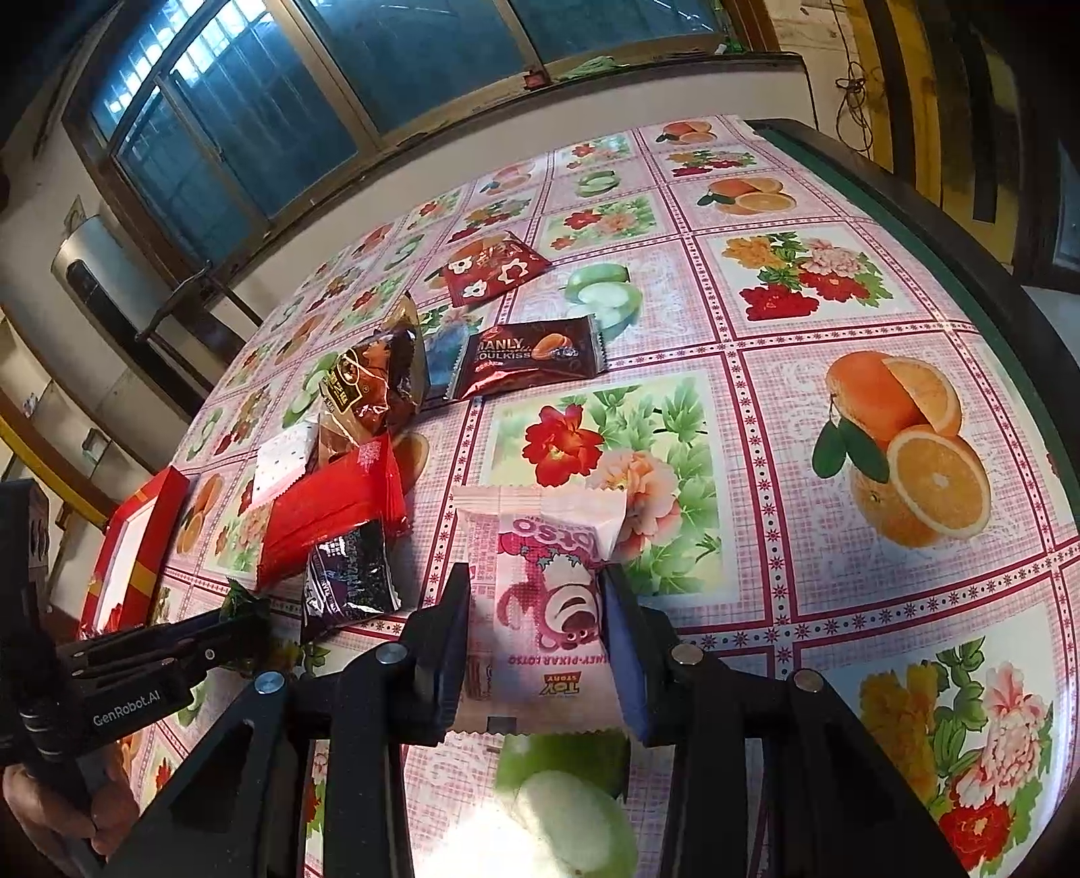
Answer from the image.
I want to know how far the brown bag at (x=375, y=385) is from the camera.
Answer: Somewhere near 19.7 cm.
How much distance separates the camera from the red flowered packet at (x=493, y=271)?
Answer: Roughly 26.3 cm.
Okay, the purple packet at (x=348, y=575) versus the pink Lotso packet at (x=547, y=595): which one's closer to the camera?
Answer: The pink Lotso packet is closer to the camera.
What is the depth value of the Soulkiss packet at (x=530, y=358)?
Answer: It's roughly 19.4 cm from the lens.
